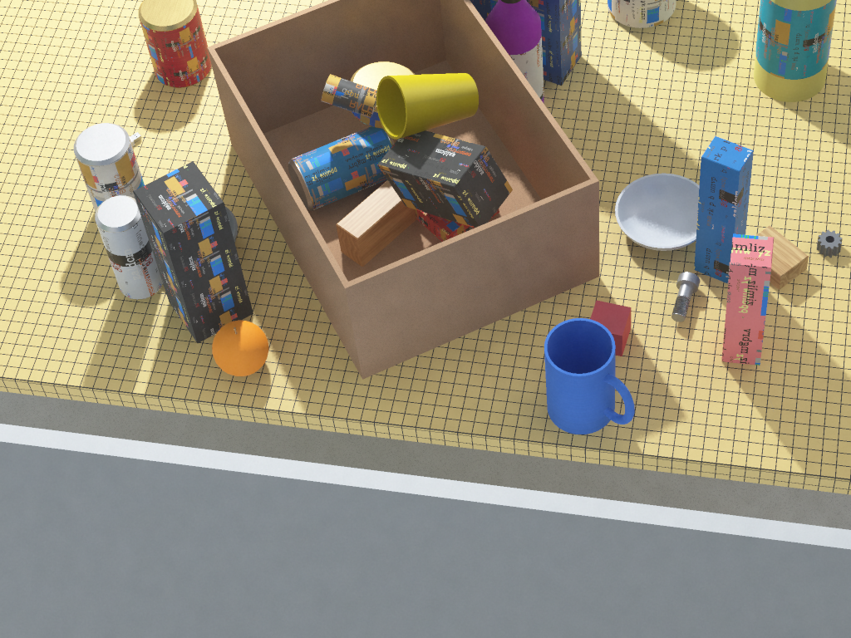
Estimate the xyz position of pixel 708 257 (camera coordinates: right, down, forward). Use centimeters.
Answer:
(31.9, -6.9, 207.5)

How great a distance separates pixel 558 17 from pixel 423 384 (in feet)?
1.59

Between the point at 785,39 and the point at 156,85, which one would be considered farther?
the point at 156,85

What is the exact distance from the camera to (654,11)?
7.579 ft

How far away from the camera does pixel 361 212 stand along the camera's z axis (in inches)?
83.67

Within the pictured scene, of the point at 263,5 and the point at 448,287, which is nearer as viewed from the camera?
the point at 448,287

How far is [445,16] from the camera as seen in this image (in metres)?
2.25

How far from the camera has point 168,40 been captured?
7.442 feet

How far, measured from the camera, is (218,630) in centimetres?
207.5

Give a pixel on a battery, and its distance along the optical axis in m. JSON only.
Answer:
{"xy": [350, 95], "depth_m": 2.124}

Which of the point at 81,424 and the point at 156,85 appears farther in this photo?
the point at 81,424

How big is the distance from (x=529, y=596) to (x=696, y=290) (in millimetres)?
432

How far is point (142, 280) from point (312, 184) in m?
0.23

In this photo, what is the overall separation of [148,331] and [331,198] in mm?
266

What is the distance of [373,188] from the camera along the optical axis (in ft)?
7.27

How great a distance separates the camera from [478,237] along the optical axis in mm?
1956

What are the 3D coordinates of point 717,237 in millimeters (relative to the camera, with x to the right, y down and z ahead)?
(324, -91, 2037)

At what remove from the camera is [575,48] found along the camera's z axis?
7.506 ft

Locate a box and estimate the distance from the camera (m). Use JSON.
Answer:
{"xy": [194, 250], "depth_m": 1.987}
